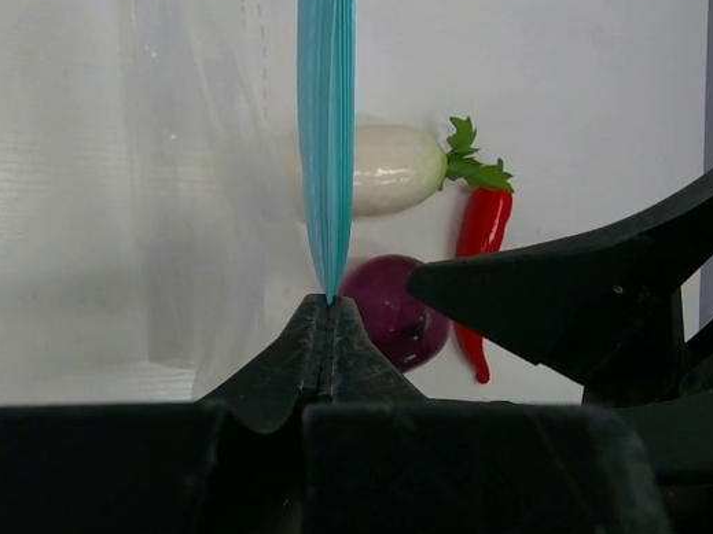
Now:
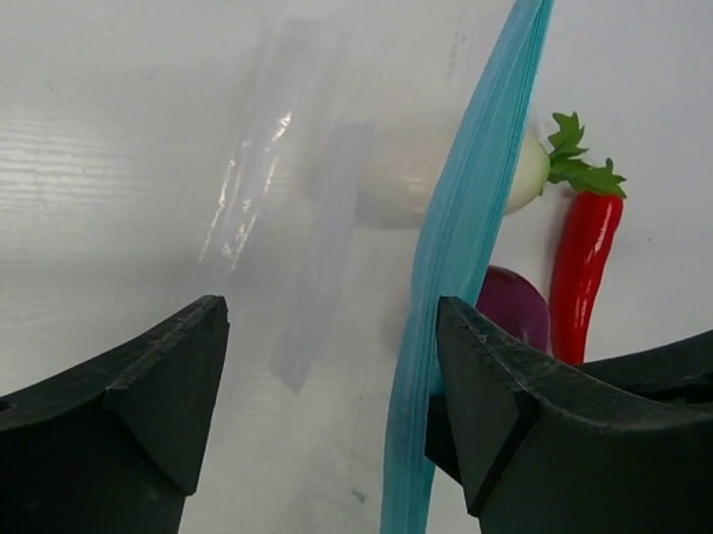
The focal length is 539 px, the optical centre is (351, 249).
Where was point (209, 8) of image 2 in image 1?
[125, 11]
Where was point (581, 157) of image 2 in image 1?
[474, 155]
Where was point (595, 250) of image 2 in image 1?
[489, 240]
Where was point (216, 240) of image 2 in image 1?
[136, 234]
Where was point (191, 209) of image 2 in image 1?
[110, 204]
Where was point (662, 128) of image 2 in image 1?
[546, 132]
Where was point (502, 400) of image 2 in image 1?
on the gripper
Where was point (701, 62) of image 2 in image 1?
[576, 75]
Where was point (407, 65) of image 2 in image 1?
hidden
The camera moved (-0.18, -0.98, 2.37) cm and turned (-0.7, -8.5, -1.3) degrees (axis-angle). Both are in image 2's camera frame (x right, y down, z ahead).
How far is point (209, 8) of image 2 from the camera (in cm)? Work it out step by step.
In image 1: (125, 11)
Lens distortion: small
Without the rotation = (125, 11) rotated by (0.7, 8.5, 1.3) degrees = (218, 11)
Shift in x = 218 − 209 = 9 px, too small to triangulate
Depth by eye ≈ 28.2 cm
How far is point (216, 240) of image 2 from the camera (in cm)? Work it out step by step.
In image 1: (136, 234)
Lens distortion: small
Without the rotation = (136, 234) rotated by (0.7, 8.5, 1.3) degrees = (224, 224)
Shift in y = 224 − 240 = -16 px
Pixels from centre = 224 − 249 = -25 px
Depth = (focal length × move down − pixels from centre × move ahead) ÷ shift = (539 × (-0.98) − (-25) × 2.37) ÷ (-16) = (-528.22 − (-59.25)) ÷ (-16) = -468.97 ÷ (-16) = 29.3 cm
